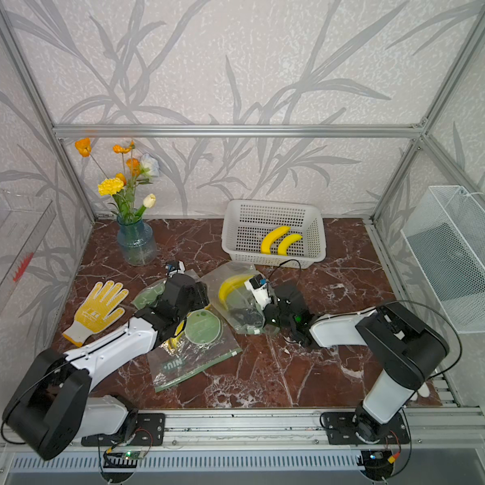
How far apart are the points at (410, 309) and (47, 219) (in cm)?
115.2
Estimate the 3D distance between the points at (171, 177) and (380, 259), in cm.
84.4
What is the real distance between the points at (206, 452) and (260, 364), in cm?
25.7
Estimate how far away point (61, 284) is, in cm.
105.3
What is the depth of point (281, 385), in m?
0.821
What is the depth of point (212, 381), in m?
0.830
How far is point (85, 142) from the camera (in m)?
0.909
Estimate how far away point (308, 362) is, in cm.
86.4
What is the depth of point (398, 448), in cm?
72.2
